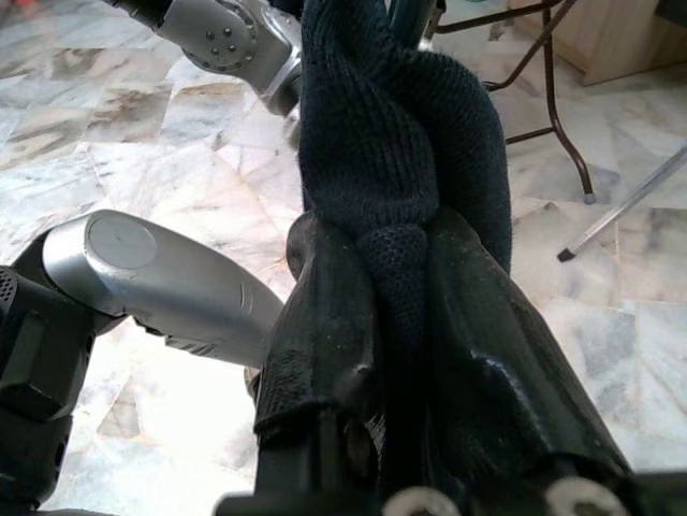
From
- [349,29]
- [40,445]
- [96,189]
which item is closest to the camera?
[349,29]

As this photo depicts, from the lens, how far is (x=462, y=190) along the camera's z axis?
8.8cm

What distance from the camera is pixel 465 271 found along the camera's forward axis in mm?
63

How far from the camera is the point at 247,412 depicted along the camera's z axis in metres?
0.904

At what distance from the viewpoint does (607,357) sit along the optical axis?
2.956ft

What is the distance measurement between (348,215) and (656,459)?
3.252ft

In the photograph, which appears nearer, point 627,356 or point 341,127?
point 341,127

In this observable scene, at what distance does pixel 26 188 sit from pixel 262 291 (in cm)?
131.9

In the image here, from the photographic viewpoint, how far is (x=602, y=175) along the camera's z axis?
122.1 cm

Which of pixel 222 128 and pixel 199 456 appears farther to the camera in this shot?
pixel 222 128

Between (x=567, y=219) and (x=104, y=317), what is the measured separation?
3.686ft

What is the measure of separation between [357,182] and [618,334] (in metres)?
1.059

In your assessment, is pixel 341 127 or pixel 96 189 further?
pixel 96 189

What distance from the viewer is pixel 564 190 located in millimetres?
1197

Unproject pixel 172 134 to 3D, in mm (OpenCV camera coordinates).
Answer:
(-605, -406, 1496)

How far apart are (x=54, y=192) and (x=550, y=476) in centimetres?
160.7

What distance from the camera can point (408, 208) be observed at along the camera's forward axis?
7.2cm

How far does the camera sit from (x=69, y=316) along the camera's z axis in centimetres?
30.6

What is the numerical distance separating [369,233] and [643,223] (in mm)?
1287

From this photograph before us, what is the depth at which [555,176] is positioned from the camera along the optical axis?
123.5 centimetres

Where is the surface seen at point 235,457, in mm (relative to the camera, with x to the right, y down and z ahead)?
(-218, 413, 850)

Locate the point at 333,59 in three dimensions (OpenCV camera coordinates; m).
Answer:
(-0.002, -0.031, 0.069)

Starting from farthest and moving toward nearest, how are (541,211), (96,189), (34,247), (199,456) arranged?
(96,189)
(541,211)
(199,456)
(34,247)
